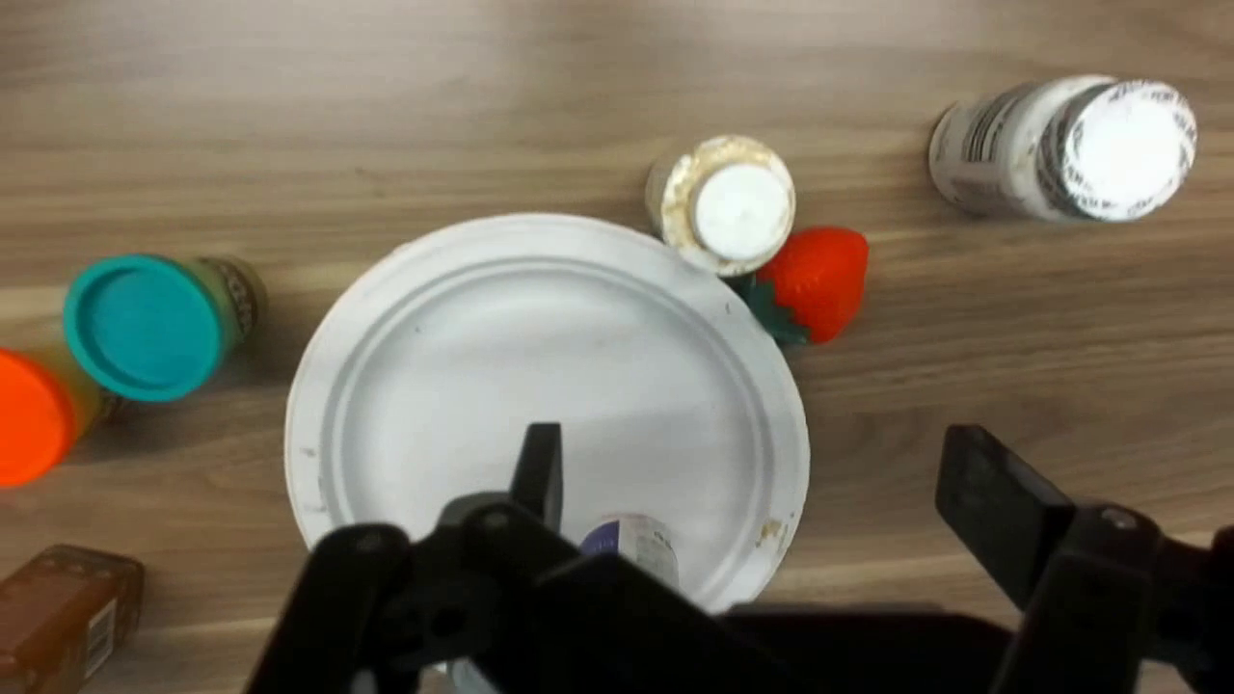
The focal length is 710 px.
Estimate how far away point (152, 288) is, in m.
0.24
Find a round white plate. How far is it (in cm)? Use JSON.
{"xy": [528, 319], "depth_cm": 29.7}
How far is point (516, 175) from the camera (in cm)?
28.4
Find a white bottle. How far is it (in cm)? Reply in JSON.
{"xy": [1068, 150], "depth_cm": 20.7}
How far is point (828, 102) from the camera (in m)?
0.28
